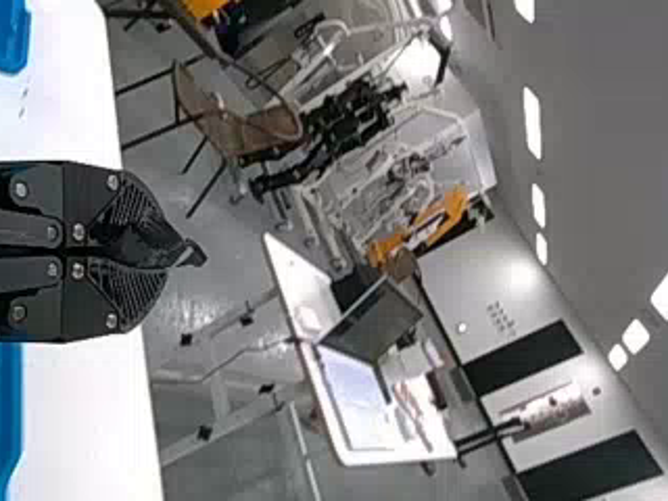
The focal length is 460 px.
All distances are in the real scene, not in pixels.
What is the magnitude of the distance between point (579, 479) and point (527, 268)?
3485mm

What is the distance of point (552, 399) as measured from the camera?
7.78 metres

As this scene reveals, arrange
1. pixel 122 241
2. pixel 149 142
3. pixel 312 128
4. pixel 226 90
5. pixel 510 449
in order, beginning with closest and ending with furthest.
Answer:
pixel 122 241 < pixel 149 142 < pixel 312 128 < pixel 226 90 < pixel 510 449

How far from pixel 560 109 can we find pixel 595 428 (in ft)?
18.11

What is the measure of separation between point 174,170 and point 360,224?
353.6 cm

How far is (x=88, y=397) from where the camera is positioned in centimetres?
37.5

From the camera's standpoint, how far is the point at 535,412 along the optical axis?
7817mm

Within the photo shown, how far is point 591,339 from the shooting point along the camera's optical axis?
7.76 metres

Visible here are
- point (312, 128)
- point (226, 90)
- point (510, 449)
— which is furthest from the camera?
point (510, 449)

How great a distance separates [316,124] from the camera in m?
3.30

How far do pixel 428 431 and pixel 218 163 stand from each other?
7.606ft

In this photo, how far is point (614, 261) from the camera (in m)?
5.51

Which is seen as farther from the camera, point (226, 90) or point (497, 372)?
point (497, 372)

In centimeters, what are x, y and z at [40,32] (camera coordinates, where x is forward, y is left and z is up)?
(58.3, 39.5, 29.4)

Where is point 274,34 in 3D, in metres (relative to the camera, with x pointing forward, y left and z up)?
(4.975, 0.669, 2.404)

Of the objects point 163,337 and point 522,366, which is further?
point 522,366

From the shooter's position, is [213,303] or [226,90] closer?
[213,303]

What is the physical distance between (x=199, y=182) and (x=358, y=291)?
5.606ft

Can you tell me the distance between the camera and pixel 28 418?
319 mm

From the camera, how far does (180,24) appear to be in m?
1.43

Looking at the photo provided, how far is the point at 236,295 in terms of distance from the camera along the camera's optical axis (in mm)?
2480

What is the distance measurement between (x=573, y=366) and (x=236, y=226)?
276.29 inches

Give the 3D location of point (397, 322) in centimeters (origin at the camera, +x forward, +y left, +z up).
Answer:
(125.0, -17.1, -19.6)
